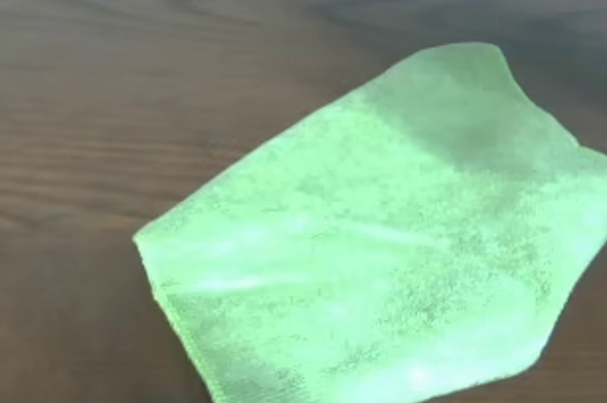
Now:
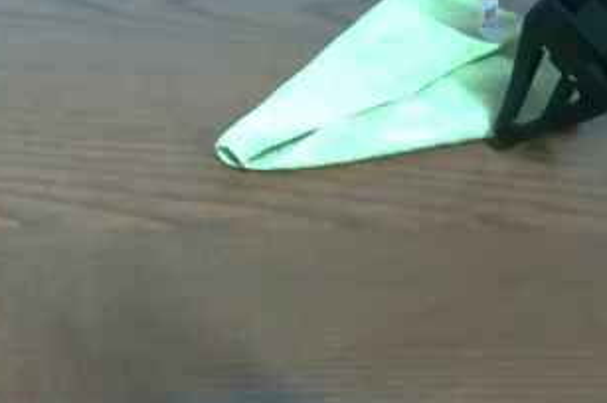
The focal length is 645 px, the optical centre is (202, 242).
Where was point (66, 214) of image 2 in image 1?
[66, 214]
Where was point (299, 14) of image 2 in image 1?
[299, 15]
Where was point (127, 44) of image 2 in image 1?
[127, 45]
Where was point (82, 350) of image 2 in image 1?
[83, 351]
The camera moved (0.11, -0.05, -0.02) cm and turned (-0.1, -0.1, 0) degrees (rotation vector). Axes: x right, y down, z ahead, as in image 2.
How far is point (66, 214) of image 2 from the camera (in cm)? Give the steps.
In image 1: (66, 214)
Lens distortion: small
Corrected for the turn = (66, 214) rotated by (0.1, 0.1, 0) degrees = (67, 213)
Parallax in x = 67 − 66 = 1 px, too small to triangulate
Estimated depth ≈ 32.5 cm
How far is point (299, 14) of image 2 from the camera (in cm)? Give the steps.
In image 1: (299, 15)
Lens distortion: small
Corrected for the turn = (299, 15) rotated by (0.1, 0.1, 0) degrees = (300, 14)
Parallax in x = 300 − 299 = 1 px, too small to triangulate
Estimated depth ≈ 50.8 cm
